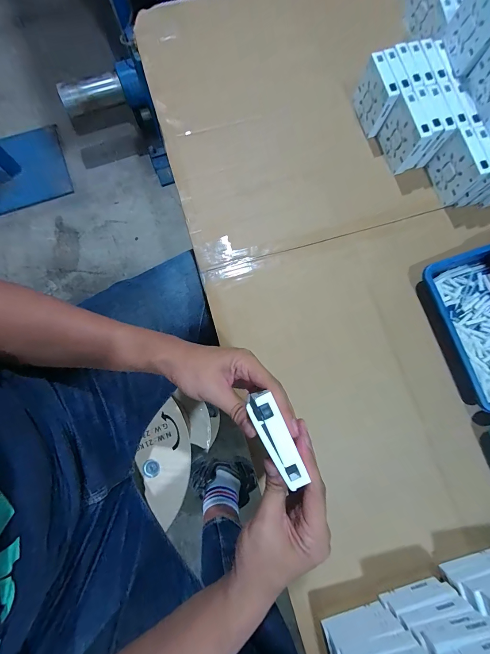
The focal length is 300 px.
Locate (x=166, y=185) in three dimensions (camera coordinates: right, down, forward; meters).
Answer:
(-0.356, -0.644, 1.345)

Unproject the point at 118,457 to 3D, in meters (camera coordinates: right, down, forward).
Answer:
(-0.176, 0.181, 0.412)

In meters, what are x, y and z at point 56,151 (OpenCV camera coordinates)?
(-0.879, -0.819, 1.379)

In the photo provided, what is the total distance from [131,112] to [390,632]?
1723 millimetres

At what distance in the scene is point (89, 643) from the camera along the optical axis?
0.32 meters

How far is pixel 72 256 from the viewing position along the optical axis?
130.2 centimetres

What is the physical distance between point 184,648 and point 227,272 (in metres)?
0.45

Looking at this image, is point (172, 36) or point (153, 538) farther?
point (172, 36)

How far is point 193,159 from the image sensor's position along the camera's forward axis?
539 mm

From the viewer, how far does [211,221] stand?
0.52 metres

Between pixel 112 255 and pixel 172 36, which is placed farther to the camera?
pixel 112 255

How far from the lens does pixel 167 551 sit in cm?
41.3

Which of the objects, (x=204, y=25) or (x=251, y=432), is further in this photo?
(x=204, y=25)

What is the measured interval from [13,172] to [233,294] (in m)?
1.46

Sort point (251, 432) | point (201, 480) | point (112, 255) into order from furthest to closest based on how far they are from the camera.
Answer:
1. point (112, 255)
2. point (201, 480)
3. point (251, 432)

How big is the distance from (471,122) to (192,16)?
1.887 ft

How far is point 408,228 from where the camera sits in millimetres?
514

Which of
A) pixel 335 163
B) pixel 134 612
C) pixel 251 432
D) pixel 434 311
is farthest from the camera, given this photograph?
pixel 335 163

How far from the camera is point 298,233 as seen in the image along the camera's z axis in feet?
1.70

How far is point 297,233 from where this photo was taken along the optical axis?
51.8 cm

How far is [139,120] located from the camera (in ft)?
4.37

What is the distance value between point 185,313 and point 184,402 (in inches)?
16.30

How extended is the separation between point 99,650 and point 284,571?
247 millimetres
